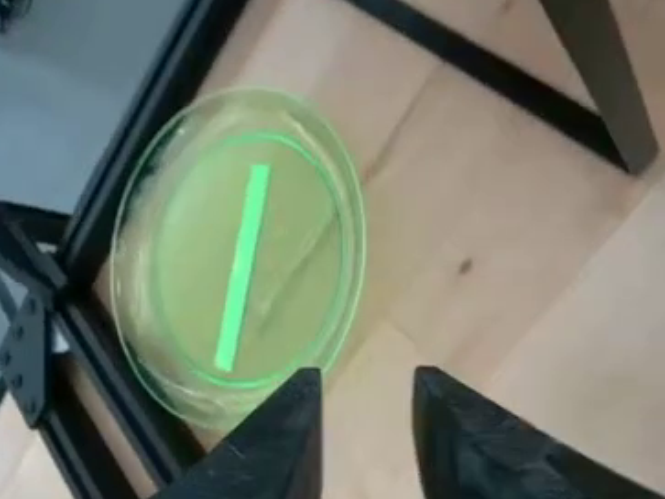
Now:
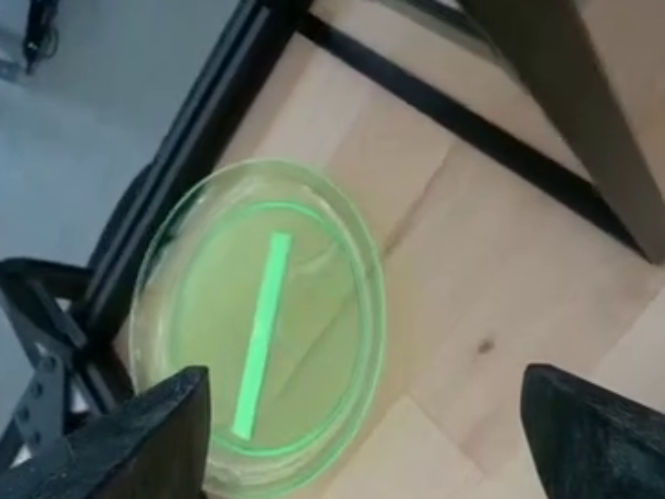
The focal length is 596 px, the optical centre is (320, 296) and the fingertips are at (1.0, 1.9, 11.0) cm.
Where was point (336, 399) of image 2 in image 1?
[317, 327]
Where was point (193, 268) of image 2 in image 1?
[173, 201]
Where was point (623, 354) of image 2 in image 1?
[598, 268]
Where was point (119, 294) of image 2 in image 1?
[99, 231]
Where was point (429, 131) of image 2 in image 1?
[411, 52]
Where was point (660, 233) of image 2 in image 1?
[641, 144]
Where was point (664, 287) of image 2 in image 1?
[642, 199]
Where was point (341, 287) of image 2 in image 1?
[322, 216]
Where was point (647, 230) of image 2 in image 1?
[629, 141]
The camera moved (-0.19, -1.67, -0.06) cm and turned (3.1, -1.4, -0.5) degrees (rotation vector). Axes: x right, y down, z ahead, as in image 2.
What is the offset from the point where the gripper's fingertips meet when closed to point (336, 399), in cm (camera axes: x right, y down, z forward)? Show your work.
In image 1: (317, 327)
Lens distortion: small
With the camera's turn undone = (317, 327) rotated by (-3.1, 1.4, 0.5) degrees = (331, 360)
Parallax in y = 360 − 399 = -39 px
Pixels from centre = 360 − 296 = 64 px
Depth = (focal length × move down − pixels from centre × move ahead) / parallax = (596 × (-1.67) − 64 × (-0.06)) / (-39) = (-995.32 − (-3.84)) / (-39) = -991.48 / (-39) = 25.4 cm
Right of the camera = (x − centre x) × depth / focal length = (336 − 320) × 25.4 / 596 = 0.7 cm
Down from the camera = (y − centre y) × depth / focal length = (399 − 296) × 25.4 / 596 = 4.4 cm
Offset = (right, down, depth) − fingertips = (0.7, 4.4, 25.4) − (1.0, 1.9, 11.0) = (-0.3, 2.5, 14.4) cm
Between the fingers? no
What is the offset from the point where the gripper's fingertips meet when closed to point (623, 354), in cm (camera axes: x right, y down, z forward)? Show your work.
In image 1: (598, 268)
Lens distortion: small
With the camera's turn undone = (598, 268) rotated by (-3.1, 1.4, 0.5) degrees = (616, 303)
Parallax in y = 303 − 354 = -51 px
Pixels from centre = 303 − 296 = 7 px
Depth = (focal length × move down − pixels from centre × move ahead) / parallax = (596 × (-1.67) − 7 × (-0.06)) / (-51) = (-995.32 − (-0.42)) / (-51) = -994.9 / (-51) = 19.5 cm
Right of the camera = (x − centre x) × depth / focal length = (623 − 320) × 19.5 / 596 = 9.9 cm
Down from the camera = (y − centre y) × depth / focal length = (354 − 296) × 19.5 / 596 = 1.9 cm
Offset = (right, down, depth) − fingertips = (9.9, 1.9, 19.5) − (1.0, 1.9, 11.0) = (8.9, 0.0, 8.5) cm
Between the fingers? no
